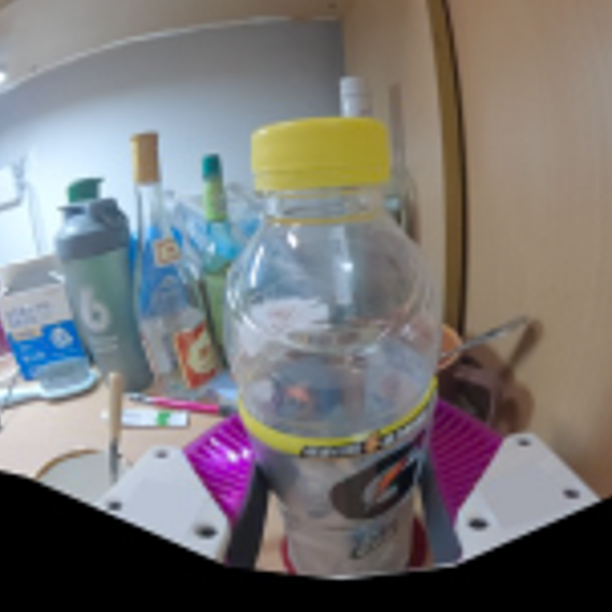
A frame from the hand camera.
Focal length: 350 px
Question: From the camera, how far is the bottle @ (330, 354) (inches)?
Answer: 2.9in

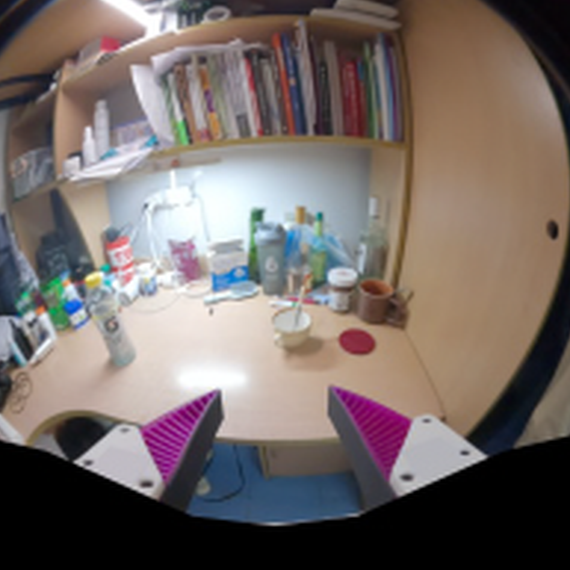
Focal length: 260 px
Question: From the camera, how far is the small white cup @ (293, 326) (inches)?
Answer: 25.1in

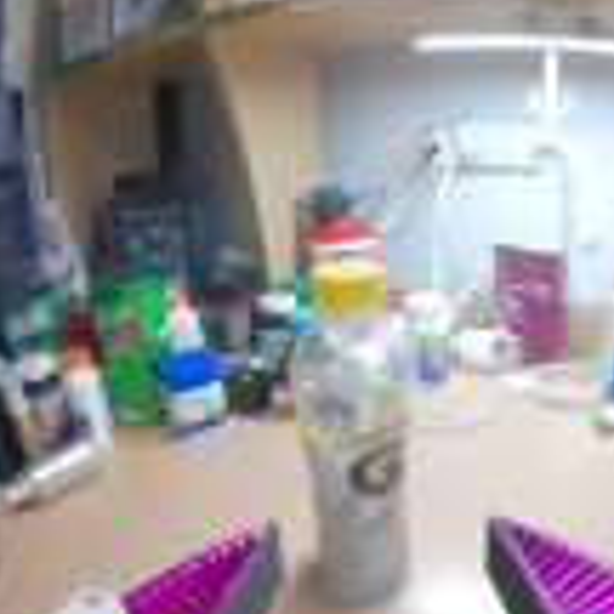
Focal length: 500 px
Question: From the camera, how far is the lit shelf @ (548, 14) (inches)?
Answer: 15.8in

